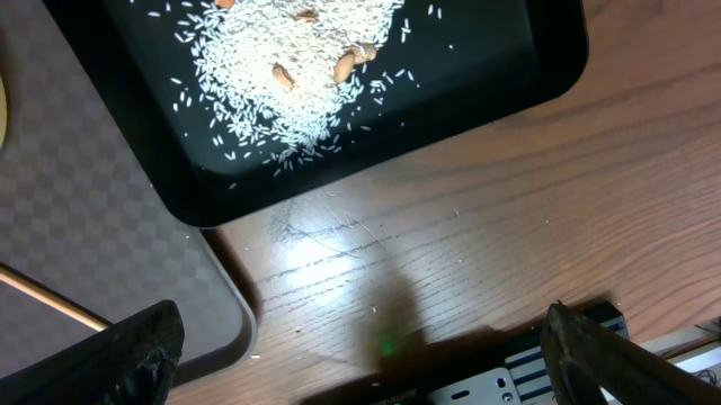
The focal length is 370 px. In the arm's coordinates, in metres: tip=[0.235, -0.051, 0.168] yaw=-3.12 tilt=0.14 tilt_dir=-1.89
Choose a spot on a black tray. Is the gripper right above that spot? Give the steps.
Black tray: at (512, 65)
Spot straight below the gripper: (346, 176)
Offset right in the picture ≈ 0.113 m
Offset up in the picture ≈ 0.079 m
Picture right, in the arm's axes = (cos(yaw), sin(yaw)) = (cos(-3.12), sin(-3.12)) = (-1.000, -0.022)
Picture up, in the arm's axes = (-sin(yaw), cos(yaw)) = (0.022, -1.000)
Move = offset right × picture right + offset up × picture up = 0.113 × (-1.000, -0.022) + 0.079 × (0.022, -1.000) = (-0.111, -0.081) m
New position = tip + move = (0.235, -0.051) + (-0.111, -0.081) = (0.124, -0.132) m
Length of the move = √((-0.111)² + (-0.081)²) = 0.137 m
Lined up (within 0.02 m)? 0.137 ≥ 0.02, so no
